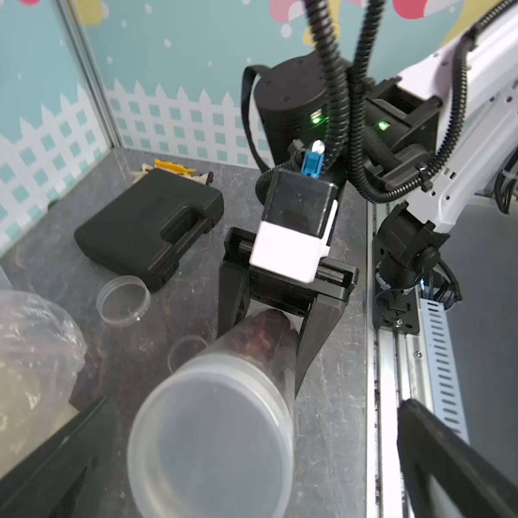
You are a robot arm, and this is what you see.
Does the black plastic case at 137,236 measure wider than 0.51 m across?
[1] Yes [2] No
[2] No
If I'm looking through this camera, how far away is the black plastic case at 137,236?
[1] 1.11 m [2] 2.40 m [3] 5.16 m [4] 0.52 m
[4] 0.52 m
